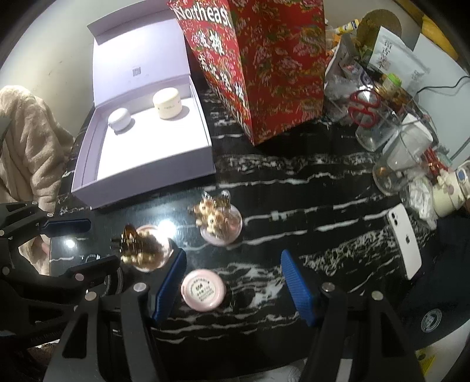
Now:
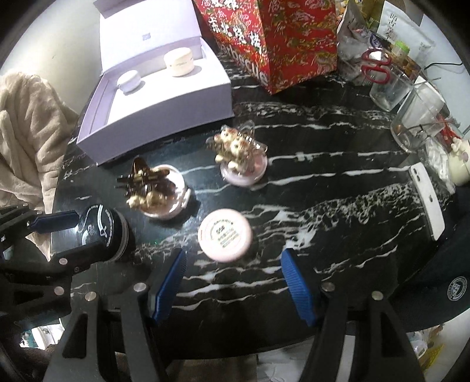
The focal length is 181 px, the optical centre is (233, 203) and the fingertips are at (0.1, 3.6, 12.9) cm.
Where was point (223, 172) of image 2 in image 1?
[202, 234]
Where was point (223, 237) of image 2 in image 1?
[201, 293]
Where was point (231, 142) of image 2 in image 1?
[207, 216]
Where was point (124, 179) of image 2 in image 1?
[117, 240]
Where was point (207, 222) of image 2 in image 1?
[188, 280]
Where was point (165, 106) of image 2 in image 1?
[151, 166]
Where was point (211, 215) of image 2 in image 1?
[191, 274]
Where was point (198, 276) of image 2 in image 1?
[182, 318]
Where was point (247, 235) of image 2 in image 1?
[221, 292]
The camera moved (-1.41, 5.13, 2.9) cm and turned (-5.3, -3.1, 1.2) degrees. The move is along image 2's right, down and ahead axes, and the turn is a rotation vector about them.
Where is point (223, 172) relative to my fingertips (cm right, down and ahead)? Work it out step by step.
In image 1: (202, 234)
Lens distortion: small
Corrected for the turn = (202, 234) rotated by (5.3, 3.1, -1.2) degrees = (213, 217)
Shift in y = 217 - 172 = 45 px
Pixels from centre = 217 - 203 = 14 px
Depth = (focal length * move down - pixels from centre * move ahead) / shift = (181 * 5.13 - 14 * 2.9) / 45 = (928.53 - 40.6) / 45 = 887.93 / 45 = 19.7 cm
Right of the camera = (x - centre x) * depth / focal length = (223 - 233) * 19.7 / 181 = -1.1 cm
Down from the camera = (y - centre y) * depth / focal length = (172 - 203) * 19.7 / 181 = -3.4 cm
Offset = (right, down, depth) - fingertips = (-1.1, -3.4, 19.7) - (0.1, 3.6, 12.9) = (-1.2, -7.0, 6.8) cm
Would closing now pinch that exact spot? no
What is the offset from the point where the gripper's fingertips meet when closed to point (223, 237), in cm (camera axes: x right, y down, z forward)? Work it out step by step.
In image 1: (201, 293)
Lens distortion: too large to triangulate
Depth: about 15.9 cm
Right of the camera = (x - centre x) * depth / focal length = (223 - 233) * 15.9 / 181 = -0.9 cm
Down from the camera = (y - centre y) * depth / focal length = (237 - 203) * 15.9 / 181 = 3.0 cm
Offset = (right, down, depth) - fingertips = (-0.9, 3.0, 15.9) - (0.1, 3.6, 12.9) = (-1.0, -0.6, 3.0) cm
Would closing now pinch that exact spot? no
